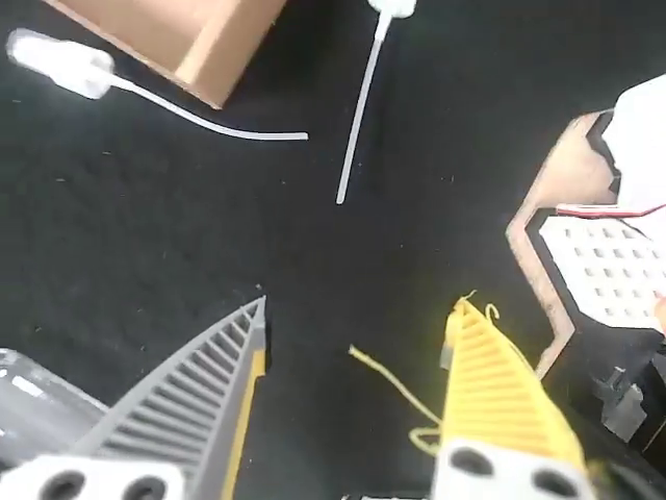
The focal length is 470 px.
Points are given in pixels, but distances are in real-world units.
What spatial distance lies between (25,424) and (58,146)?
15.4cm

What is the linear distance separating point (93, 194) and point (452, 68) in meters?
0.201

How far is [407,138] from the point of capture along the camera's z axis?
0.244 metres

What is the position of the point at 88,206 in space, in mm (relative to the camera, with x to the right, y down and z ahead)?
(-126, -20, 260)

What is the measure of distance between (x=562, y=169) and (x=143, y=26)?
0.757 feet

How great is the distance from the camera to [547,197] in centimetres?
23.8

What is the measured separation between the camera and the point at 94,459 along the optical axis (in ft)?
0.241

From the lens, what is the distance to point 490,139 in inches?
9.43

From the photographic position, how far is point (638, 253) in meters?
0.222

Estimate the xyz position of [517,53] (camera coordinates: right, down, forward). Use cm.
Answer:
(9.8, -9.4, 23.7)

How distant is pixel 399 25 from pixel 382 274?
0.417 ft

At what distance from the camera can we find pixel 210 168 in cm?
25.3

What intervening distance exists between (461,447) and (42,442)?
265mm

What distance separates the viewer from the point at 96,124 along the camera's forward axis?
0.848 feet

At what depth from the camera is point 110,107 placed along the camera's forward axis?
0.257 metres

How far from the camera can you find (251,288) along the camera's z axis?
254mm

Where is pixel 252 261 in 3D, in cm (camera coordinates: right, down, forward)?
(-3.6, 1.0, 25.4)

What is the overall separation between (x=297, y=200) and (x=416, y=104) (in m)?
0.079
